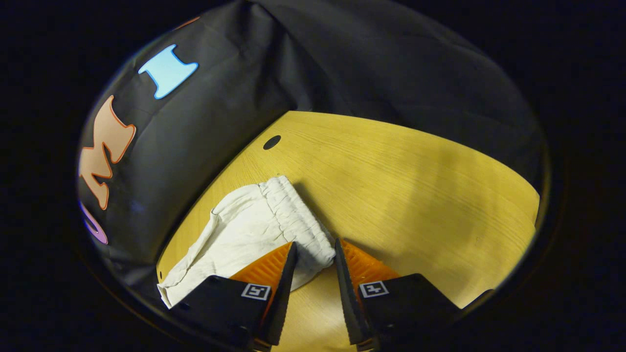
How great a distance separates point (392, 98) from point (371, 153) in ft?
1.384

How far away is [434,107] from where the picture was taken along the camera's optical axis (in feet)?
1.139

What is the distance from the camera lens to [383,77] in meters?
0.373

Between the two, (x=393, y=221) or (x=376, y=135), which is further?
(x=376, y=135)

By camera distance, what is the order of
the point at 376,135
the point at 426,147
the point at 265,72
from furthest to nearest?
the point at 265,72, the point at 376,135, the point at 426,147

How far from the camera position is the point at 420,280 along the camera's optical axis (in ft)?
0.169

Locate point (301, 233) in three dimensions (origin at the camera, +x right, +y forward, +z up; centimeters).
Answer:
(-1.1, 13.4, -5.5)

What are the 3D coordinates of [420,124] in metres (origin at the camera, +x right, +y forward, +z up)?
(0.391, 0.444, 0.231)

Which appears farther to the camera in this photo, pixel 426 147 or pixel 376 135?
pixel 376 135

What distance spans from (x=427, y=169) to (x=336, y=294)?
0.169 metres

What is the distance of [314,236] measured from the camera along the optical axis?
0.129 metres

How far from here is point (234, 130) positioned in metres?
0.411

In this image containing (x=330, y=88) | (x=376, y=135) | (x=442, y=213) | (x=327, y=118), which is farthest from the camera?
(x=330, y=88)

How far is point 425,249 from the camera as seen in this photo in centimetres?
9.6

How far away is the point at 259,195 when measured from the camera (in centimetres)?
18.3

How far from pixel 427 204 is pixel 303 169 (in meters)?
0.175

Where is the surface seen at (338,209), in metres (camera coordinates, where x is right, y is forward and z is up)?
(0.026, 0.165, -0.036)

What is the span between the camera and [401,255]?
0.104 metres

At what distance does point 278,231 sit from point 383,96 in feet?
1.880

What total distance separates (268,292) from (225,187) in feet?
1.144

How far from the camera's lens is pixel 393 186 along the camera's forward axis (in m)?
0.151

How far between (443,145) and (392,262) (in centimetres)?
16.7

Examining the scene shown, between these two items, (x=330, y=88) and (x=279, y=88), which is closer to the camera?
(x=279, y=88)
